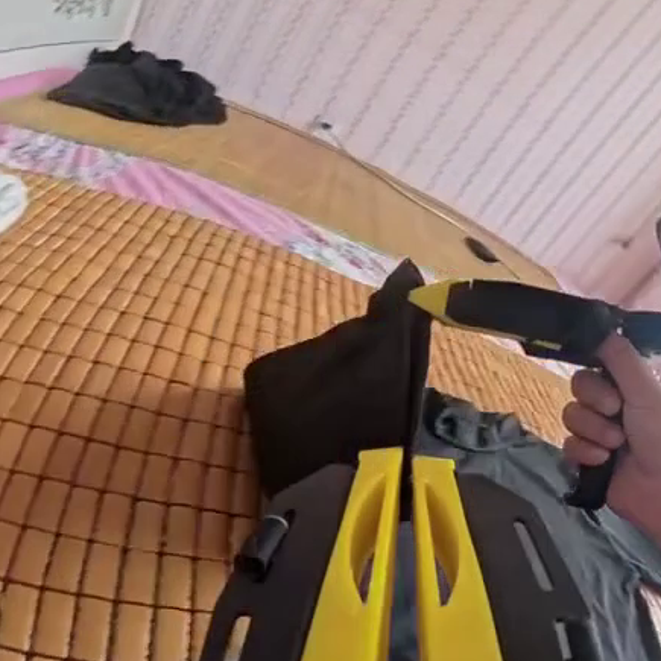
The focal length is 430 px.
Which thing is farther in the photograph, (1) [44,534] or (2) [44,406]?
(2) [44,406]

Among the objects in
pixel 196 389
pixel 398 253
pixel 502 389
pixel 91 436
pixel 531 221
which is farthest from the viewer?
pixel 531 221

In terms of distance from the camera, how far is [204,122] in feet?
4.503

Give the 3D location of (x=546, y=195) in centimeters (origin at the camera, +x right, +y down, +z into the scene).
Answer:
(109.2, -77.5, 207.1)

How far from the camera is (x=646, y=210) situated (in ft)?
6.671

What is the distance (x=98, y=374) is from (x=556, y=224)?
2.377 metres

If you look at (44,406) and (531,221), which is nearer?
(44,406)

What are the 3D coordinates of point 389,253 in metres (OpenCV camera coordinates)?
(0.145, -0.199, 1.089)

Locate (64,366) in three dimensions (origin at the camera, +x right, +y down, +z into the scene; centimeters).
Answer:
(-26.4, 2.0, 38.7)

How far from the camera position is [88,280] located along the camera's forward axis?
50.6 cm

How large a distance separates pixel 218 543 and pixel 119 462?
11.0cm

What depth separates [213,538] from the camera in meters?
0.311

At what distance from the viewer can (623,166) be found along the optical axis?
1914mm

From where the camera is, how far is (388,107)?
1.889m

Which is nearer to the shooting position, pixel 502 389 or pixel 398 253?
pixel 502 389

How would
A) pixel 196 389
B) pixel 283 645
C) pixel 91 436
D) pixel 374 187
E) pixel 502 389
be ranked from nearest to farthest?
pixel 283 645 → pixel 91 436 → pixel 196 389 → pixel 502 389 → pixel 374 187

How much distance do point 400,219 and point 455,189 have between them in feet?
2.820

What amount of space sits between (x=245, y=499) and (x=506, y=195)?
216.5 cm

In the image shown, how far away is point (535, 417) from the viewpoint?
29.41 inches

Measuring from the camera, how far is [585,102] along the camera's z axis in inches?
69.46

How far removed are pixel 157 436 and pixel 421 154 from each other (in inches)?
77.60

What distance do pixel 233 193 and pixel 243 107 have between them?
4.055 feet

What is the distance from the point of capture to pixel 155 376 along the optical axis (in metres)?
0.429
